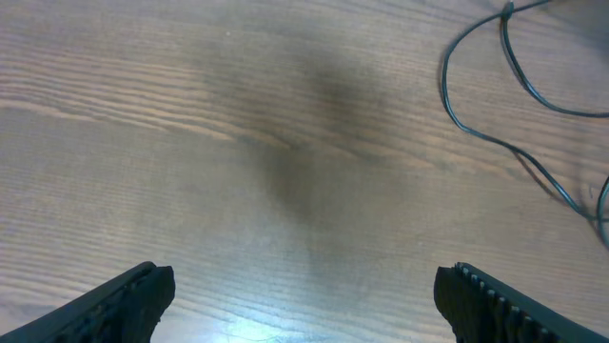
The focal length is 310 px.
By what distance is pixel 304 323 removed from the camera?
0.297m

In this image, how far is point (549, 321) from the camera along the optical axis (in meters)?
0.062

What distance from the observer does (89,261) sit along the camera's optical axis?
12.04 inches

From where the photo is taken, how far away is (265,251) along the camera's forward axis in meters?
0.313

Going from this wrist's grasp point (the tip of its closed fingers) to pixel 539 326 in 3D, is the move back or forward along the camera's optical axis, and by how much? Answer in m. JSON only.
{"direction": "back", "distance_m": 0.032}

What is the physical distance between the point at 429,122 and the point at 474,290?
29.9cm

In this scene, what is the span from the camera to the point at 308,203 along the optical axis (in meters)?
0.327

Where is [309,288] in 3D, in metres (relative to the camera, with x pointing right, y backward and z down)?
(0.003, -0.305, 0.115)

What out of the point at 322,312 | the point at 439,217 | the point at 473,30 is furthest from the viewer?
the point at 473,30

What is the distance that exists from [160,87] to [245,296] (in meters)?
0.253

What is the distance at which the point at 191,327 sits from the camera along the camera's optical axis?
293 millimetres

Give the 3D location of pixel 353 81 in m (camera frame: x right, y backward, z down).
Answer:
(0.055, -0.366, -0.107)

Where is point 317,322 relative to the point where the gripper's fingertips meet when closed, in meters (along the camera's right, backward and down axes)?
(0.011, -0.202, 0.112)

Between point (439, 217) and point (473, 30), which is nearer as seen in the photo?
point (439, 217)

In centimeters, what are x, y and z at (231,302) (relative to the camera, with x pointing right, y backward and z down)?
(-7.3, -30.0, 12.7)

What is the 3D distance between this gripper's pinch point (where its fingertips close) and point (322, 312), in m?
0.229

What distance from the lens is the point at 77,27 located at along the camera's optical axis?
1.234 ft

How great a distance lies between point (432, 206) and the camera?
1.082 ft

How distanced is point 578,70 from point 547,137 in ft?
0.341

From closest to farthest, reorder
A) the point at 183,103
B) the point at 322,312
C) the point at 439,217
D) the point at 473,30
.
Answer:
the point at 322,312
the point at 439,217
the point at 183,103
the point at 473,30

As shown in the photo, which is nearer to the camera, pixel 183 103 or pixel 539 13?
pixel 183 103

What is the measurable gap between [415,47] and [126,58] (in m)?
0.351

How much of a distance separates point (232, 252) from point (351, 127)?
18.6 cm

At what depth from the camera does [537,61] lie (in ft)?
1.245

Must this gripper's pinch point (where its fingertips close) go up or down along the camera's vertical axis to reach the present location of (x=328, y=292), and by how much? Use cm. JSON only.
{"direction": "down", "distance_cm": 8.6}

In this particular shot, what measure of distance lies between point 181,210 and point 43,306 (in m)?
0.154
